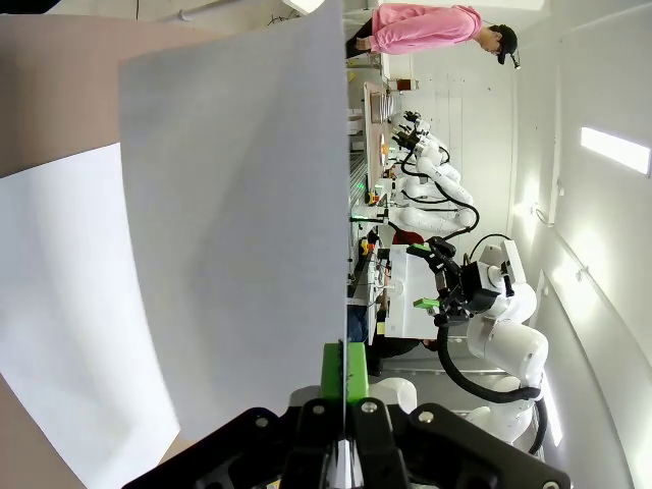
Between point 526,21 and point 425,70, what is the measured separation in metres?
1.577

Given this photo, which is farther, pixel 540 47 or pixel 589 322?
pixel 540 47

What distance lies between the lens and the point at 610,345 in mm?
2242

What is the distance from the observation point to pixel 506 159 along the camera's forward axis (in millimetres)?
4469

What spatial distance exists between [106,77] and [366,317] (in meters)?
2.407

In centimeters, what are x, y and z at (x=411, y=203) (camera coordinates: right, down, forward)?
(58.1, -31.1, 243.8)

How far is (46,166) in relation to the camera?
0.644 feet

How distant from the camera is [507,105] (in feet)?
13.957

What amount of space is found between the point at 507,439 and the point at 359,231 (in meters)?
1.601

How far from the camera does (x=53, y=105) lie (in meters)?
0.193

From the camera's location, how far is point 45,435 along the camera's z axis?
0.183 meters

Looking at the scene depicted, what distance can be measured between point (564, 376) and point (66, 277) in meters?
3.975

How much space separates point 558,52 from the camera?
281.3 cm

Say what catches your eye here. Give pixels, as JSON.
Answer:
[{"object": "sheet", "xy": [233, 225]}]

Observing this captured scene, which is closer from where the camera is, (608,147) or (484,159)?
(608,147)

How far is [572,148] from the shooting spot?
290.5 cm

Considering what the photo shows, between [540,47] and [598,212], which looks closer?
[598,212]

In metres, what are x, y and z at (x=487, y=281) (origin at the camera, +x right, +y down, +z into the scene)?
(0.269, 0.054, 0.569)
